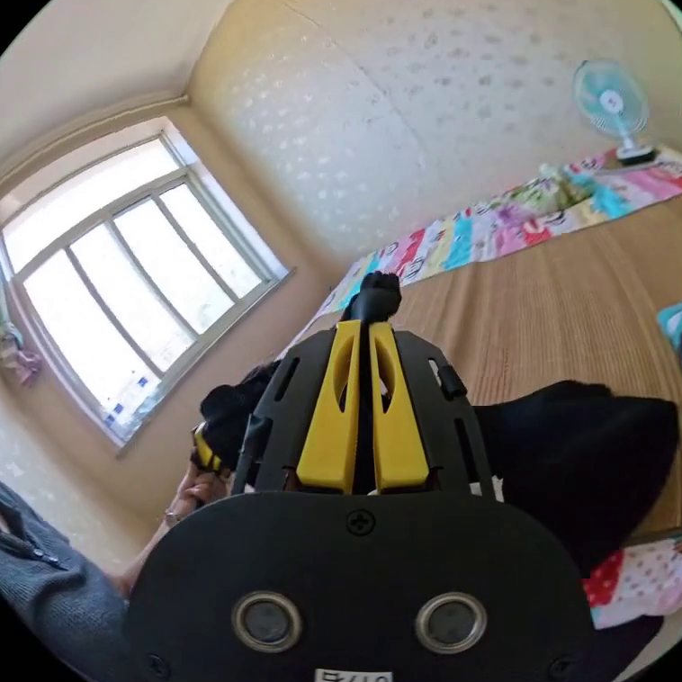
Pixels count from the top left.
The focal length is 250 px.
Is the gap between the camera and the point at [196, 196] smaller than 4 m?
Yes.
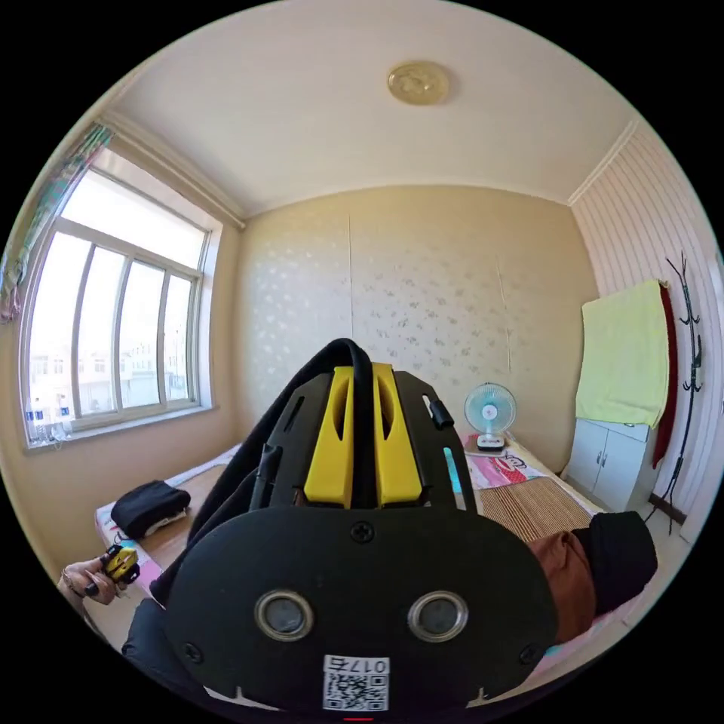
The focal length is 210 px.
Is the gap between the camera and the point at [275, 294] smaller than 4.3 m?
Yes.
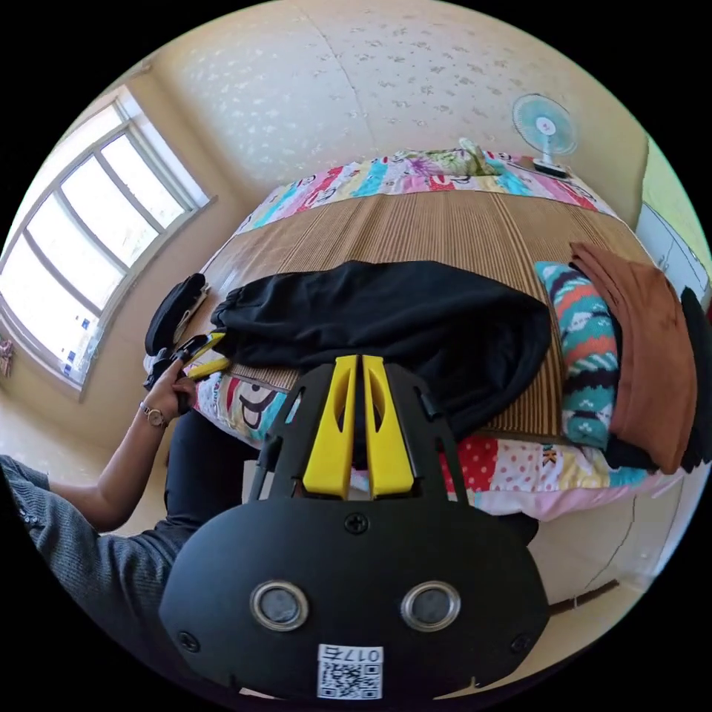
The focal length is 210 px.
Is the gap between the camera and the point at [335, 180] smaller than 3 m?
Yes.
